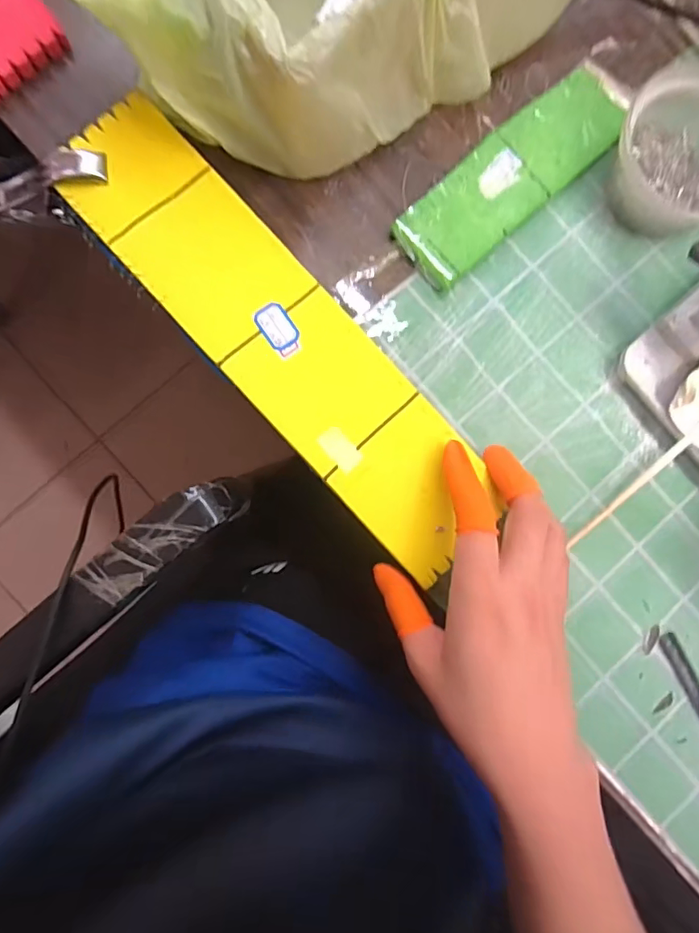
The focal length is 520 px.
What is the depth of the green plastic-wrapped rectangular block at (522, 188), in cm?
35.8
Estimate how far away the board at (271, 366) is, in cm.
32.4
